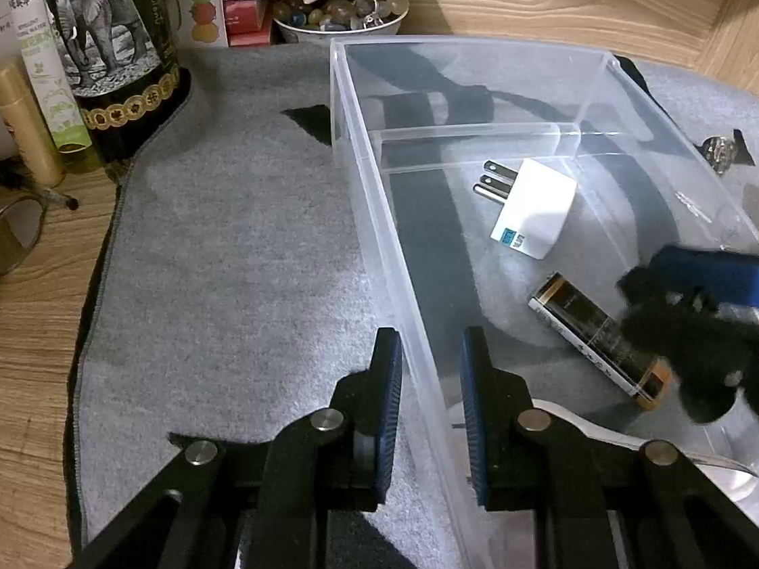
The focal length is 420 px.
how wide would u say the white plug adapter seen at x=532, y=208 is Best guess: 2.8 cm.
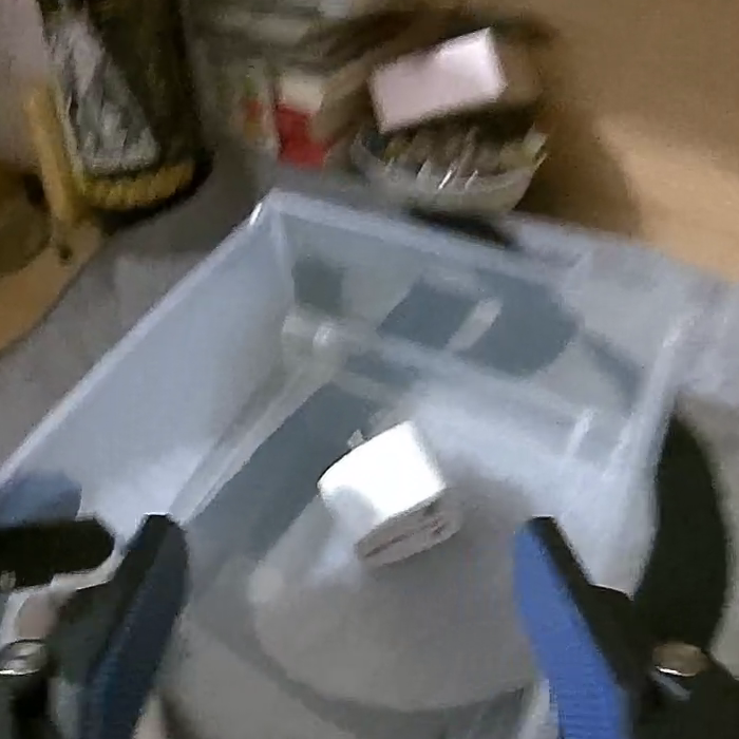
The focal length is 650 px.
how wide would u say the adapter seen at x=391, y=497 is Best guess: 3.5 cm.
